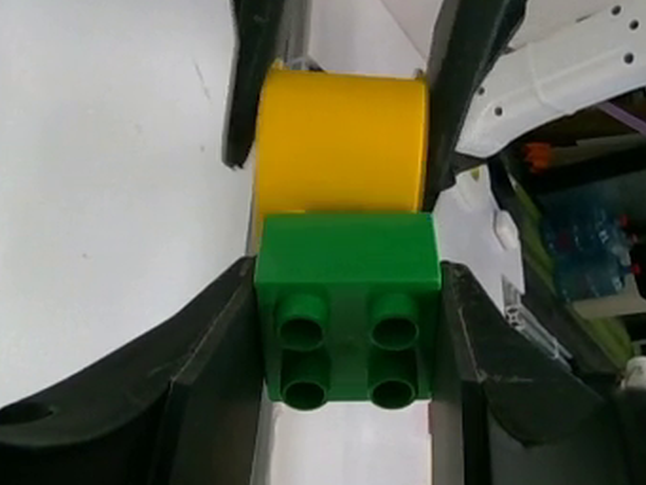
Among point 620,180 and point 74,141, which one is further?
point 620,180

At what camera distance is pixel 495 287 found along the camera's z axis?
1.023 m

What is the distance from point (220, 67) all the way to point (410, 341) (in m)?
0.488

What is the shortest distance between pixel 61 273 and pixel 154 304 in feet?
0.231

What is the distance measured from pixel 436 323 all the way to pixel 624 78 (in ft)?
1.348

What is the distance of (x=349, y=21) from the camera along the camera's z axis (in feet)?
2.572

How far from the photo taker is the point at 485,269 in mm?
1000

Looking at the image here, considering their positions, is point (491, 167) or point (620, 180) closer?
point (491, 167)

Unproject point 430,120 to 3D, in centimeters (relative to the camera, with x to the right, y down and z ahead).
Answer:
(2.2, -2.5, 15.0)

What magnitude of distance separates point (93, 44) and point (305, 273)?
1.288 ft

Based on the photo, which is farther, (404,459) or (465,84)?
(404,459)

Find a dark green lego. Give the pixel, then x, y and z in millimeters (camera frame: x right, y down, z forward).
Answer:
(349, 307), at (5, 11, 130)

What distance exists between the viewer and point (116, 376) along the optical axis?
0.089 m

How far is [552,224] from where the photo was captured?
4418 millimetres

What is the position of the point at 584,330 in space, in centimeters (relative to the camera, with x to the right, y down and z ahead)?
(164.9, 55.3, 463.6)

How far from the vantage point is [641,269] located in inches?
187.26

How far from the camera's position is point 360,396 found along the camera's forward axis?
0.140m

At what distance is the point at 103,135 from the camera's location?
1.511 ft
